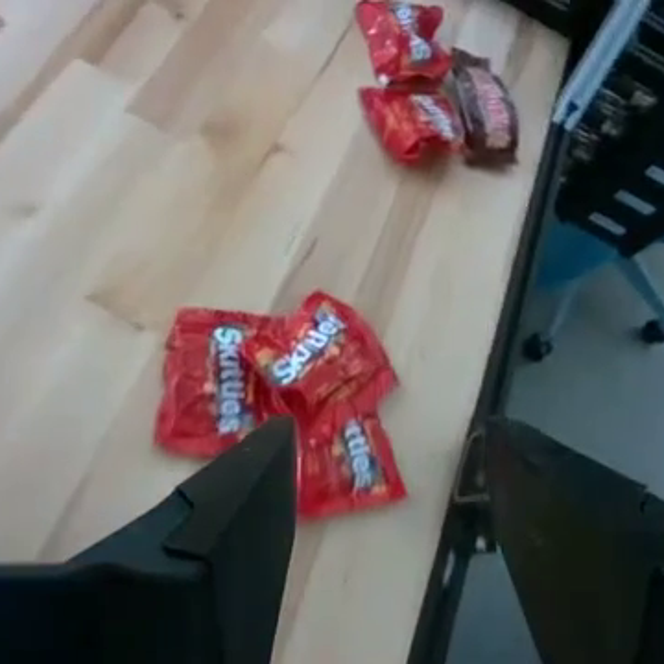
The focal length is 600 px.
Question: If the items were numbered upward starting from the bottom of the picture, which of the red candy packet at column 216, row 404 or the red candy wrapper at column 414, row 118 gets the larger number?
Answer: the red candy wrapper

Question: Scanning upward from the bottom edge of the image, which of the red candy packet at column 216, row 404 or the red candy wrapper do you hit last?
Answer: the red candy wrapper

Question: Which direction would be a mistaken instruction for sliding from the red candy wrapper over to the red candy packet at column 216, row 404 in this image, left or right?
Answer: right

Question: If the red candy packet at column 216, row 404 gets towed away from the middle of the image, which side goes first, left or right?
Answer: left

